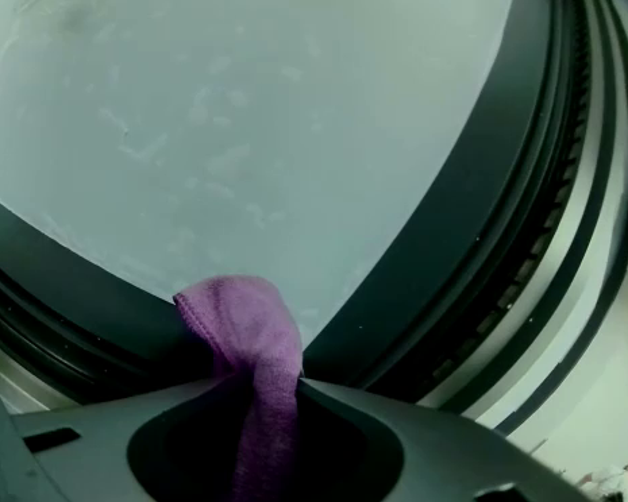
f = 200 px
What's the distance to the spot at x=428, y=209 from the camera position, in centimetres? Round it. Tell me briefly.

Measured from the camera, the spot at x=428, y=209 is 13 cm away.

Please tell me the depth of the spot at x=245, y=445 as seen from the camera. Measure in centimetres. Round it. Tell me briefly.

From the lens, the spot at x=245, y=445 is about 7 cm away.

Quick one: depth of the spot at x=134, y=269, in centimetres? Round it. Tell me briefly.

The camera is separated from the spot at x=134, y=269 by 11 cm.

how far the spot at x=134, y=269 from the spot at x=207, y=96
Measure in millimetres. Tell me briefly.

The distance separating the spot at x=134, y=269 and the spot at x=207, y=96 is roughly 121 mm.

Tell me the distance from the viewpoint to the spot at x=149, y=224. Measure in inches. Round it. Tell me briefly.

In camera coordinates, the spot at x=149, y=224 has a depth of 4 in.

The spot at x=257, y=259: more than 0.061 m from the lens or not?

Yes

